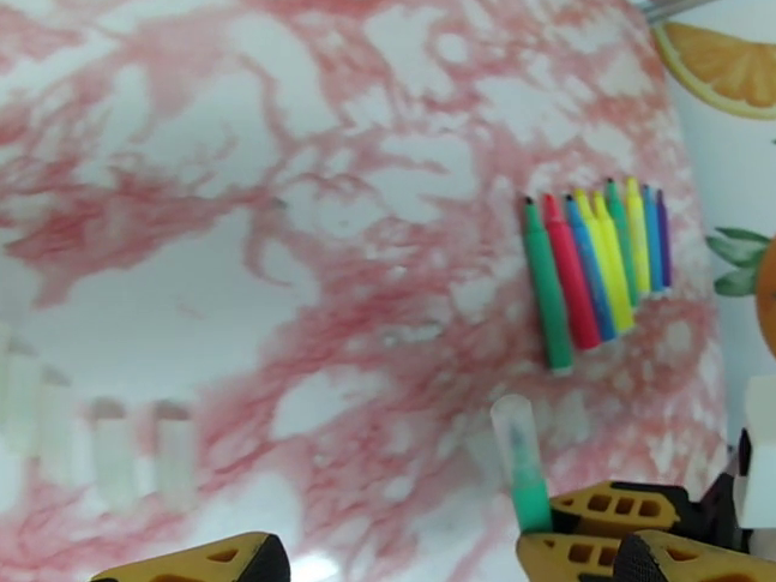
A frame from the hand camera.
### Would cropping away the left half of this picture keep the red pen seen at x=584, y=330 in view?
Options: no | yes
yes

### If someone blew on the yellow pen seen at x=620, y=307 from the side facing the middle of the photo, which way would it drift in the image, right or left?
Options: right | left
right

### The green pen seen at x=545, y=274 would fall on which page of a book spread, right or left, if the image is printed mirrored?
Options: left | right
left

